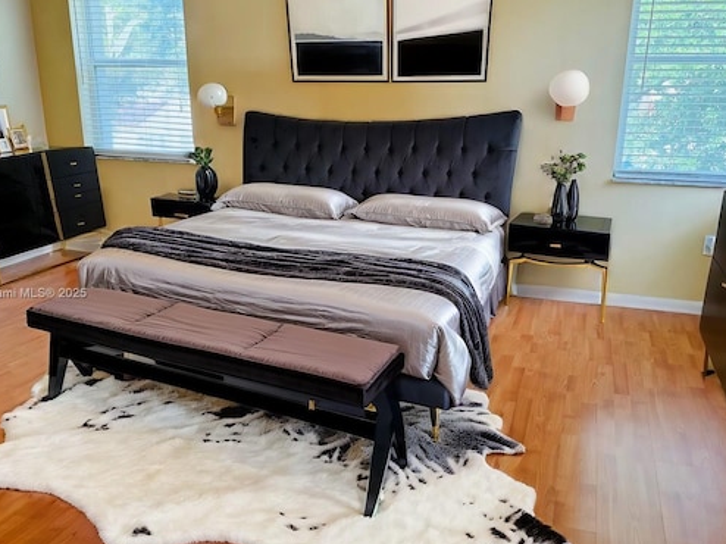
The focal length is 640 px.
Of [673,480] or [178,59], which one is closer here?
[673,480]

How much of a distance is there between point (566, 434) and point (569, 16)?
245 cm

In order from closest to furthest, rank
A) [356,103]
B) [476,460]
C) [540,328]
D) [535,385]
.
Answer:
[476,460]
[535,385]
[540,328]
[356,103]

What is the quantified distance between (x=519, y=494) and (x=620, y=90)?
2588 millimetres

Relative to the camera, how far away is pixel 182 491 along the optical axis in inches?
85.3

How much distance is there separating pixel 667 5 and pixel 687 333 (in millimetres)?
1824

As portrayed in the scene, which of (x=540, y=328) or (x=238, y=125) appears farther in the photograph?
(x=238, y=125)

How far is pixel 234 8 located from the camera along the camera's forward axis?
4437mm

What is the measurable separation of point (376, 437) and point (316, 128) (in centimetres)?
273

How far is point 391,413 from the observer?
2.13 meters

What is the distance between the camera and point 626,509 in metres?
2.09

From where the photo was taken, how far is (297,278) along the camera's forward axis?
2.70 meters

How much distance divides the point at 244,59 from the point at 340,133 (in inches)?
35.5

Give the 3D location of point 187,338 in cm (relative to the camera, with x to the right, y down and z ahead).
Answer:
(-64, 24, 233)

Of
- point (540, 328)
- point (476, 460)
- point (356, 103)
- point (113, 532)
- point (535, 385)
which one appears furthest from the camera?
point (356, 103)

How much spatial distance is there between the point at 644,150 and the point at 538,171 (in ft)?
2.01

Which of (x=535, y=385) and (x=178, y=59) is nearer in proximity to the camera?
(x=535, y=385)

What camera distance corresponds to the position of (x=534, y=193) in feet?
13.3

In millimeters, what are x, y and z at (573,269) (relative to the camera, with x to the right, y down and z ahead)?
(1334, -13, 4038)

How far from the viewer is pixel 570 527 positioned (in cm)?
201

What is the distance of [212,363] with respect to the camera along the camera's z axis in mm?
2267

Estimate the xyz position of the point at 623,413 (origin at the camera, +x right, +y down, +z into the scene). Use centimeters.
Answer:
(112, 61, 271)

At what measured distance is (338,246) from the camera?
3.20 metres
